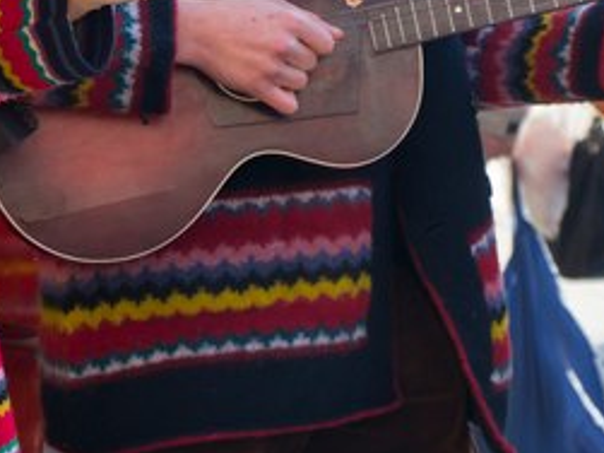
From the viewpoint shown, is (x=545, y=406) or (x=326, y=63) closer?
(x=326, y=63)

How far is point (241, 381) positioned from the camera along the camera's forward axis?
176 inches

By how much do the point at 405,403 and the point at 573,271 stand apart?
5.92 metres

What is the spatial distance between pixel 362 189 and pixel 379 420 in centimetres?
30

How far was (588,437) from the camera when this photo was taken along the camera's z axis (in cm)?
678

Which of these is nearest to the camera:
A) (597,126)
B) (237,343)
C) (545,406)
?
(237,343)

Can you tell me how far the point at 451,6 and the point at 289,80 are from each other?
0.70 feet

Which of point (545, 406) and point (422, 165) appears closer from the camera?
point (422, 165)

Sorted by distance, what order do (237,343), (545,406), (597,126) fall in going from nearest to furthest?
(237,343), (545,406), (597,126)

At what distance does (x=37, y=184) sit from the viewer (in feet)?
14.7

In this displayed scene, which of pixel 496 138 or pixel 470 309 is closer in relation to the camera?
pixel 470 309

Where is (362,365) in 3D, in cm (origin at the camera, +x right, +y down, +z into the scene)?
(7, 16, 456)

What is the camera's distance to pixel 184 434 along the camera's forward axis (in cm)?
446

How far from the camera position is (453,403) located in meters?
4.74

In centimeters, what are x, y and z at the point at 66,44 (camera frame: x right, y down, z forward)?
(-24, -19, 396)

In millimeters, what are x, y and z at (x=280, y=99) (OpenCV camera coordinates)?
(-25, -146, 4428)

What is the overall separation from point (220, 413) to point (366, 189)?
332 millimetres

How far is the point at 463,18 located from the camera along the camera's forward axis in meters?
4.49

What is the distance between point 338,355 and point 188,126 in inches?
12.7

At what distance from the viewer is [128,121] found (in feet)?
14.7

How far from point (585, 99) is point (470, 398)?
1.36 ft

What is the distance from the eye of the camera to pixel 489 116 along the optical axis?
7328mm

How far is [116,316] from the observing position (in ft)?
14.8
